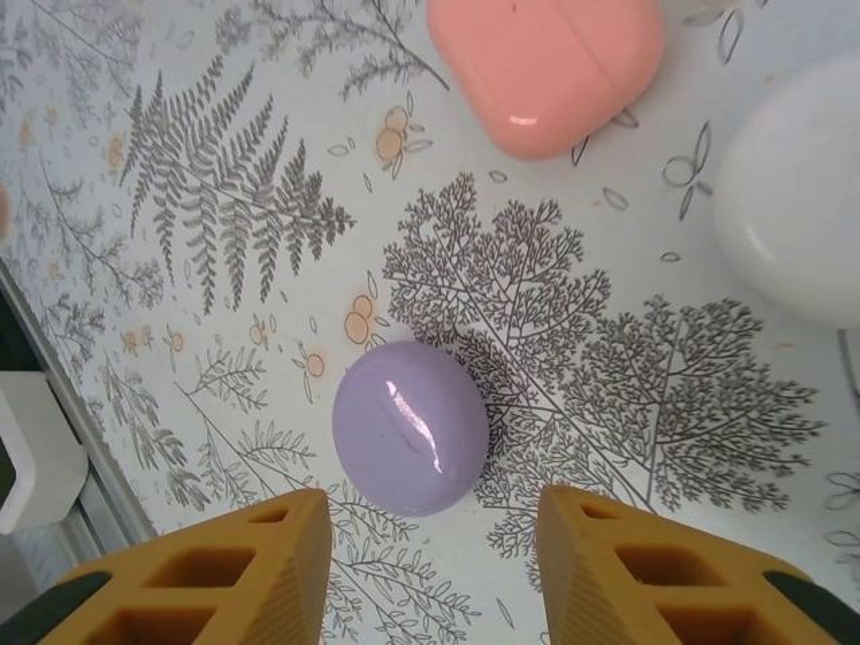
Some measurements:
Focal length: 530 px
[request] you're the gripper. is the white round plastic case at (793, 202) less than 4 cm from your fingertips? Yes or no?
[reply] No
[request] Let me know the depth of the salmon-pink rounded-rectangle plastic case at (544, 61). Give it in cm. No need to be exact.
[reply] 12
[request] Need to align with the salmon-pink rounded-rectangle plastic case at (544, 61): what's my horizontal and vertical correction (cm)? No need to be exact. Count right and down as positive.
[reply] +2, -7
[request] please estimate depth for the glossy pale-purple round plastic case at (410, 427)
Give it in cm. No need to be exact.
[reply] 14
